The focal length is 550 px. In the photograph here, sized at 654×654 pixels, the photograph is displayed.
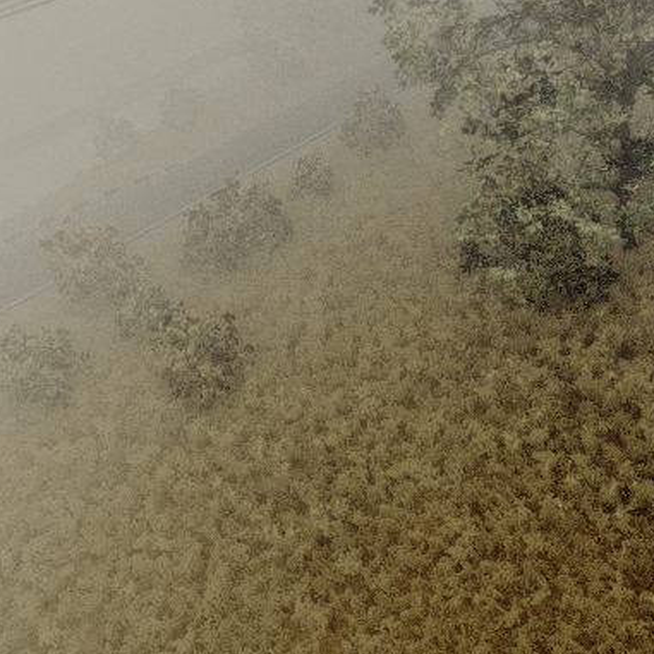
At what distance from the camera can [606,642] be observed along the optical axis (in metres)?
8.91

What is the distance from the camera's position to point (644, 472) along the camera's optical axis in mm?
11050

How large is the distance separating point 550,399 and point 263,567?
25.1ft

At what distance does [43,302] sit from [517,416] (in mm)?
21913

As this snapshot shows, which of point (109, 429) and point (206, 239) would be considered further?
point (206, 239)

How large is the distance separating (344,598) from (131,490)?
6.62 m

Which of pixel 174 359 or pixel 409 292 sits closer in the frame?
pixel 174 359

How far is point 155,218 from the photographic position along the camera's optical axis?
28.9 meters

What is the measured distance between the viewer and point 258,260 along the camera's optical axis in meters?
22.7

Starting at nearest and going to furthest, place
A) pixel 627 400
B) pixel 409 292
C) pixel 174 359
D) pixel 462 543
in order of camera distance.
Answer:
pixel 462 543, pixel 627 400, pixel 174 359, pixel 409 292

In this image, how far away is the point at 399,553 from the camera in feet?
34.8

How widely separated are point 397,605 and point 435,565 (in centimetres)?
113

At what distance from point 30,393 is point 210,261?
27.8 feet

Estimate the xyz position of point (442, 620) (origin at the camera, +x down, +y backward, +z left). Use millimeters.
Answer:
(5176, -9713, -2026)

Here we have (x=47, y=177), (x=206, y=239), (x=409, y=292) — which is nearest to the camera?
(x=409, y=292)

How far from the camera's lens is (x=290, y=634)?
35.3 ft

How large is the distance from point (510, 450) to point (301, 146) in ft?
78.1

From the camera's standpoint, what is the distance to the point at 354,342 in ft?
55.8

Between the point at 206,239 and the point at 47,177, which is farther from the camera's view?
the point at 47,177

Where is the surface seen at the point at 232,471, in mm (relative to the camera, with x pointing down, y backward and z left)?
(3707, -14178, 2437)

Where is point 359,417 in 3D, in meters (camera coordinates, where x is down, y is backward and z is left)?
(2.35, -14.26, -0.84)
